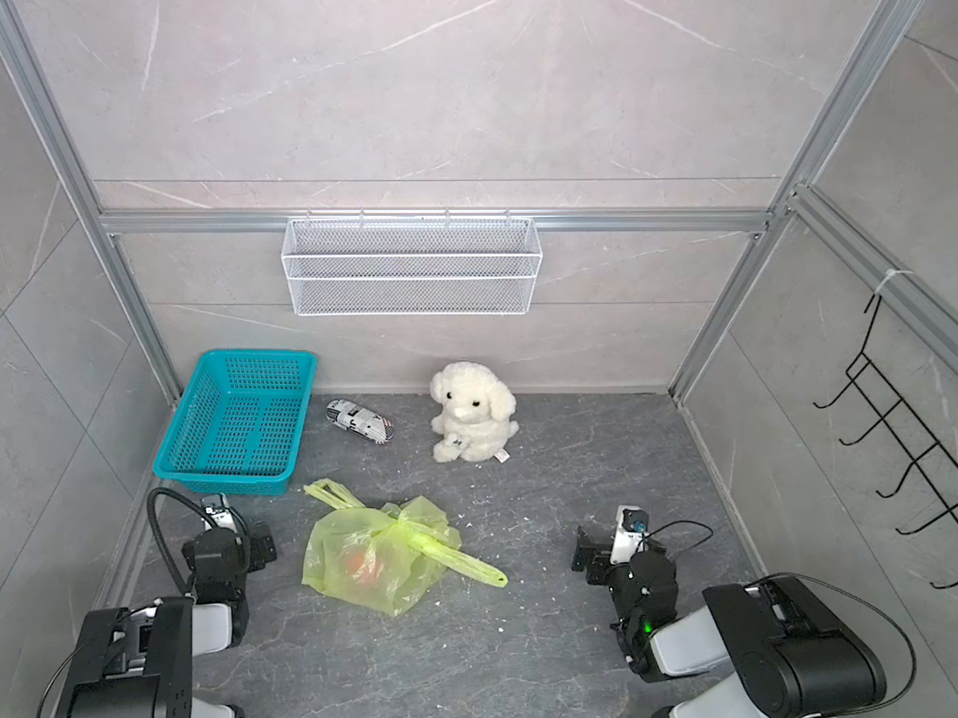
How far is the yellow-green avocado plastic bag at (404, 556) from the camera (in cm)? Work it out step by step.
Edge pixels: (307, 538), (500, 573)
Physical size ≈ 32.4 cm
Apparent size = √((500 - 307)² + (573 - 538)²) = 196 px
Focal length ≈ 530 px
Depth = focal length × physical size / apparent size = 530 × 32.4 / 196 = 87.6 cm
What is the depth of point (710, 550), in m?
0.98
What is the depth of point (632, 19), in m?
0.73
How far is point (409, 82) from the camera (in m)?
0.78
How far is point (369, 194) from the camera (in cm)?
91.1
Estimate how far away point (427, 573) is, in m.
0.89
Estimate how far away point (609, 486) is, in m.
1.07
